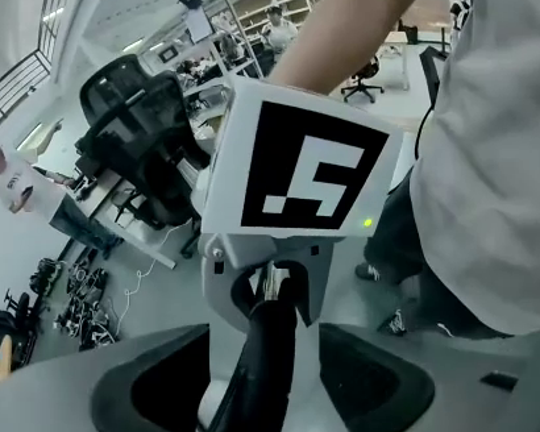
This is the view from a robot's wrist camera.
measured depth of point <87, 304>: 149 cm
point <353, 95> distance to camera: 276 cm
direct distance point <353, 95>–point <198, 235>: 305 cm
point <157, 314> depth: 127 cm
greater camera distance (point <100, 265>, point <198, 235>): point <100, 265>
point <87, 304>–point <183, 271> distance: 129 cm
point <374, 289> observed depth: 92 cm
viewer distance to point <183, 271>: 143 cm
